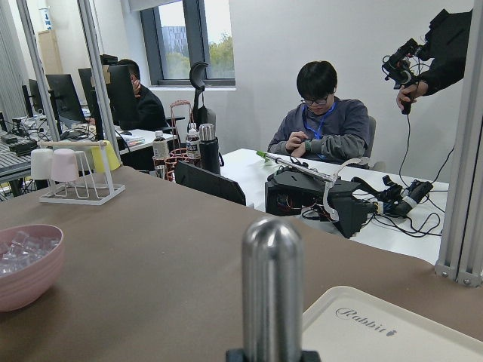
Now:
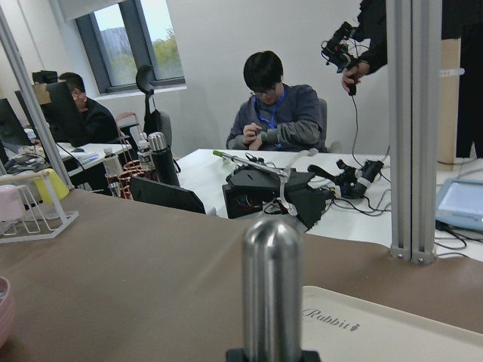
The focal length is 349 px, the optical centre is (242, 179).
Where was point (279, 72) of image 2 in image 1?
[333, 83]
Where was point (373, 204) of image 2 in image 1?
[415, 226]
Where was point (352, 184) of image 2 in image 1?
[396, 202]
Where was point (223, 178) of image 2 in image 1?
[264, 178]
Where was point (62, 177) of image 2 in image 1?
[114, 152]
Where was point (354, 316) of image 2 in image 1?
[391, 322]
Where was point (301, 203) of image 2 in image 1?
[343, 211]
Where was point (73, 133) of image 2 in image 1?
[125, 115]
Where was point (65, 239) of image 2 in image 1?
[110, 208]
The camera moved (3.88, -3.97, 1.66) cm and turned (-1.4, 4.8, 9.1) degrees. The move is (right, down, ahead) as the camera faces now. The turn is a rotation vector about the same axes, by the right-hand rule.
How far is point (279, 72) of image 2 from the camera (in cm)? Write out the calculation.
Match in image 1: (333, 83)
Lens distortion: small
Corrected for the turn = (333, 83) rotated by (1.4, -4.8, -9.1) degrees = (286, 65)
Shift in x = 286 − 279 = 7 px, too small to triangulate
Depth by eye ≈ 179.8 cm
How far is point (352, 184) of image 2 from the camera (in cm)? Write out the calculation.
Match in image 1: (396, 202)
Lens distortion: small
Corrected for the turn = (396, 202) rotated by (1.4, -4.8, -9.1) degrees = (363, 171)
Shift in y = 171 − 184 = -13 px
Pixels from centre = 171 − 179 = -8 px
Depth = (focal length × move down − pixels from centre × move ahead) ÷ shift = (349 × (-3.97) − (-8) × 1.66) ÷ (-13) = (-1385.53 − (-13.28)) ÷ (-13) = -1372.25 ÷ (-13) = 105.6 cm
